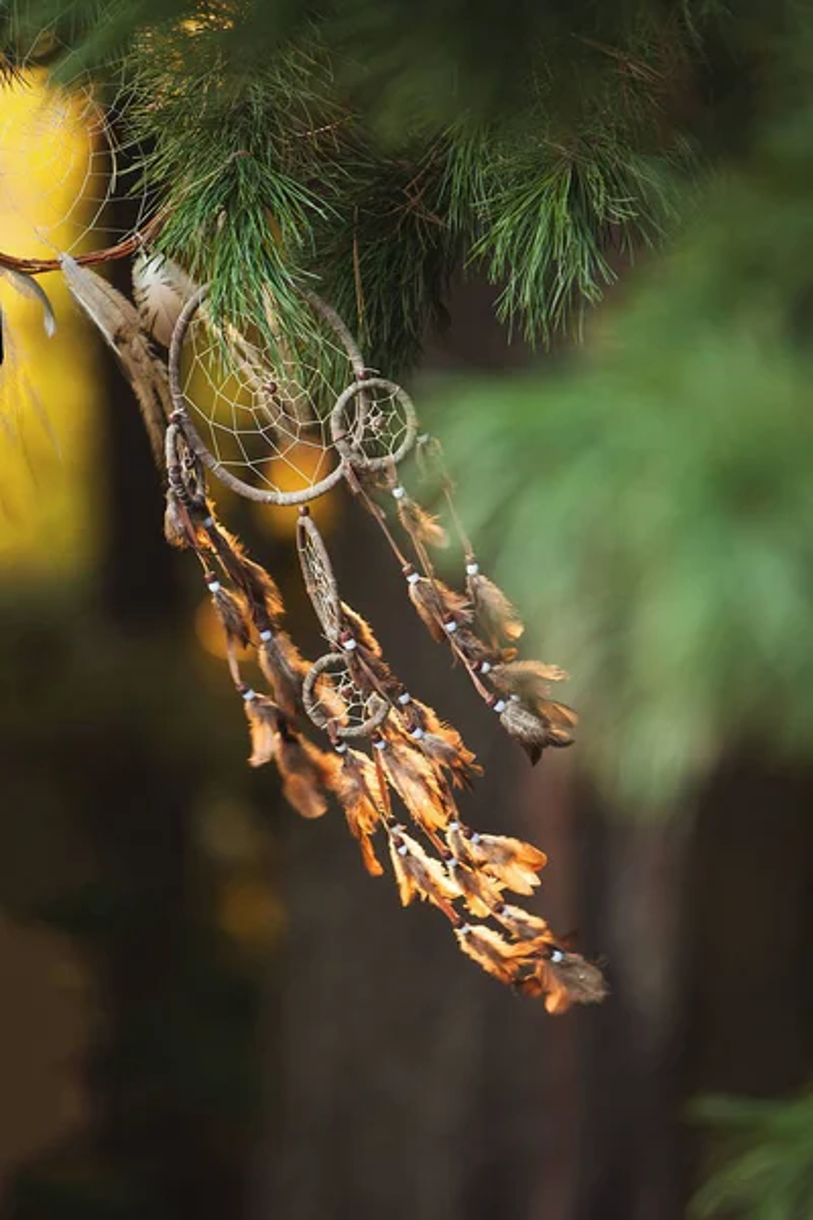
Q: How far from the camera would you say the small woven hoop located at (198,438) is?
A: approximately 1.41 meters
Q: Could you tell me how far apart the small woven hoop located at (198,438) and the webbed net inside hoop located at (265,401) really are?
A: approximately 0.06 meters
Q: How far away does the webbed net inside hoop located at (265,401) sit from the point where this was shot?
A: approximately 1.44 meters
